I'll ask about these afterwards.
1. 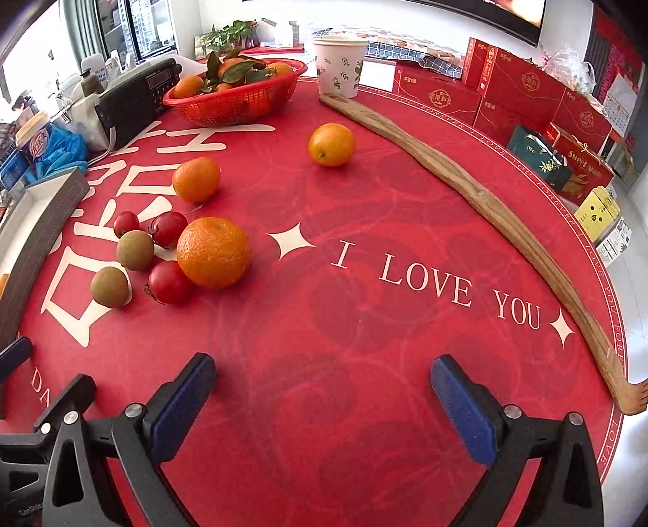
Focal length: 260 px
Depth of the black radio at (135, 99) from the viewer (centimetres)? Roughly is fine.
23
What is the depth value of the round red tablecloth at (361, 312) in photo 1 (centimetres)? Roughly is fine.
13
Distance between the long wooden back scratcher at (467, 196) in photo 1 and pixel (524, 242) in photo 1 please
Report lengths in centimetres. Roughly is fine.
6
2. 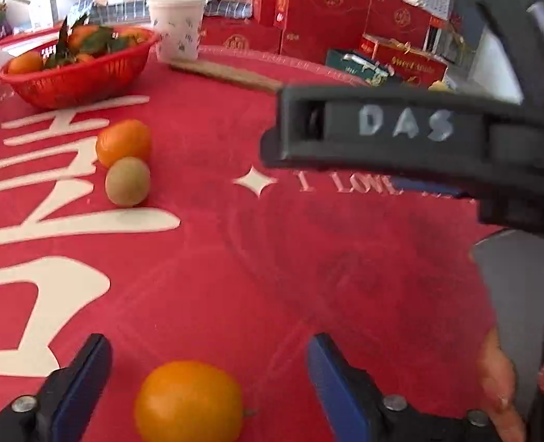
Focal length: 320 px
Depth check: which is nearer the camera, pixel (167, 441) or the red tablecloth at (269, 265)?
pixel (167, 441)
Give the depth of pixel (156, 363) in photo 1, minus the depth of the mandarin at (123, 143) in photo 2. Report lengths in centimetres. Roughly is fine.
-6
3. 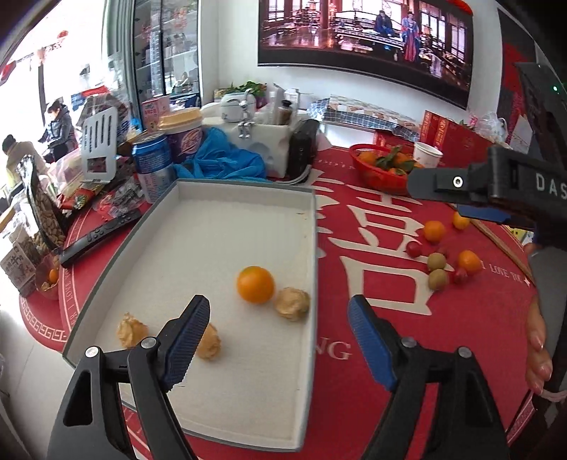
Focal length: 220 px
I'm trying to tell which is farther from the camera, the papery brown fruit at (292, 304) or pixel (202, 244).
pixel (202, 244)
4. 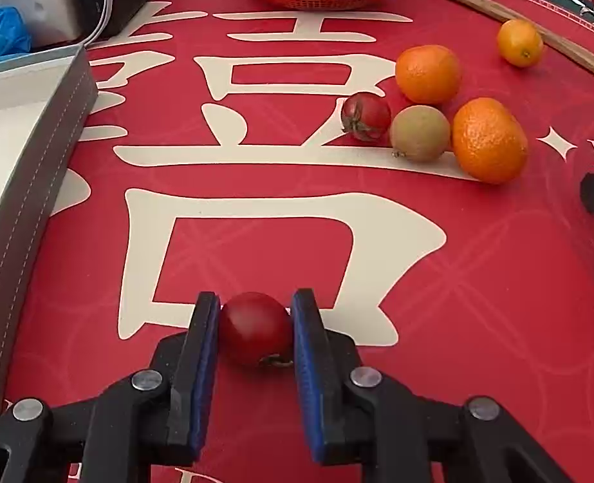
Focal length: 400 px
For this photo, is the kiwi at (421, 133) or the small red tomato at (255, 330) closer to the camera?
small red tomato
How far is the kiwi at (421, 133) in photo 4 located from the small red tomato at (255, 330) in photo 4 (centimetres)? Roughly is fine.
10
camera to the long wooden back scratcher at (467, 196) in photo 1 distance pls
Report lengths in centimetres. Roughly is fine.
17
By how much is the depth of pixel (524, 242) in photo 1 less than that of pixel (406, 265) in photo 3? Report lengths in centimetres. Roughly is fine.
9
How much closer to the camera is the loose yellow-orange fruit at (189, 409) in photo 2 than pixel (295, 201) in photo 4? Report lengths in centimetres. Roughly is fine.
8
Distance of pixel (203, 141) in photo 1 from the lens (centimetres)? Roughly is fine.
23
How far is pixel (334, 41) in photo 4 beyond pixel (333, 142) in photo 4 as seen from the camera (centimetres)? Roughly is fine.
6
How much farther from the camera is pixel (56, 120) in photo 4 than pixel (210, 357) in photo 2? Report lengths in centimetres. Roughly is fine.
4
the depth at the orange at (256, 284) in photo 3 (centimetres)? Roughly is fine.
18
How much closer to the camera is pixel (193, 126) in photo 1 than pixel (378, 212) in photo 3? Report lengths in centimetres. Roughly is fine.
6
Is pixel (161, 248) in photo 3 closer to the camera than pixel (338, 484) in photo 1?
No.
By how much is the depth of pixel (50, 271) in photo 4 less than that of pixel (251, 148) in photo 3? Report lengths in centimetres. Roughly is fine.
21
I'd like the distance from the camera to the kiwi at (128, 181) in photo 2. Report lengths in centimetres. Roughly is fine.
15
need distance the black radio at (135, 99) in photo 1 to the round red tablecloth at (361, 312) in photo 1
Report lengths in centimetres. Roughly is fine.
39
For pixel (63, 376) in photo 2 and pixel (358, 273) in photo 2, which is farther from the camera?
pixel (358, 273) in photo 2
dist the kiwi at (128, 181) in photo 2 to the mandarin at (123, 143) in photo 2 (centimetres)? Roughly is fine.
3
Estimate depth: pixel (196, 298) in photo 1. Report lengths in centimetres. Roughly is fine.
13
